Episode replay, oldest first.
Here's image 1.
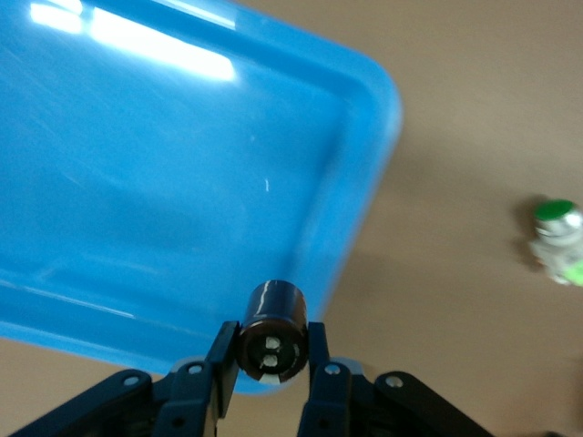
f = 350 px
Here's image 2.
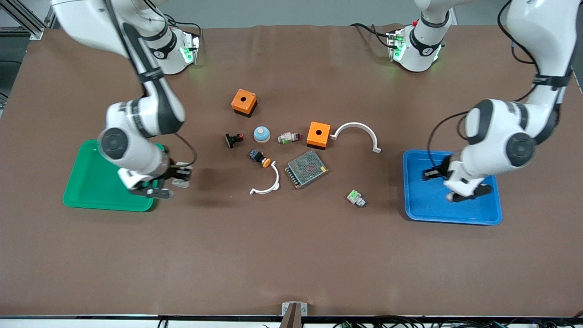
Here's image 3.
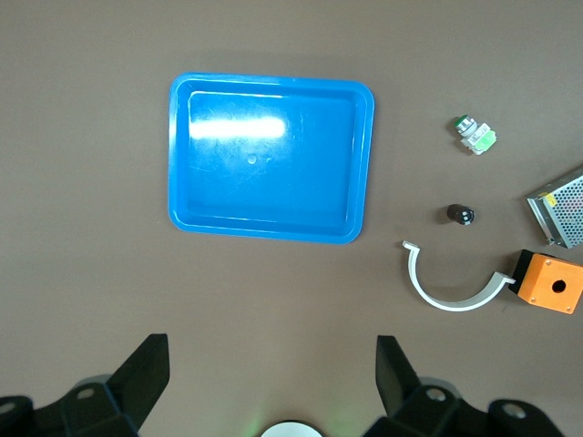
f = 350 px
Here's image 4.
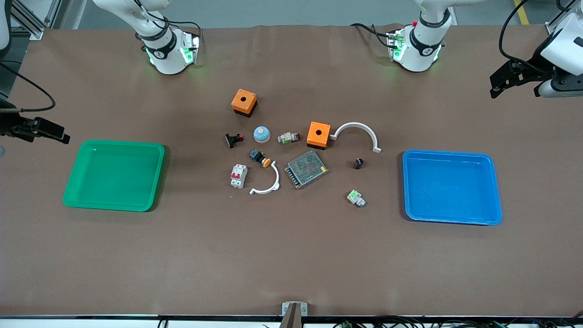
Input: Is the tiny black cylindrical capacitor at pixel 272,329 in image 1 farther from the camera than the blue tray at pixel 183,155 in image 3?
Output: no
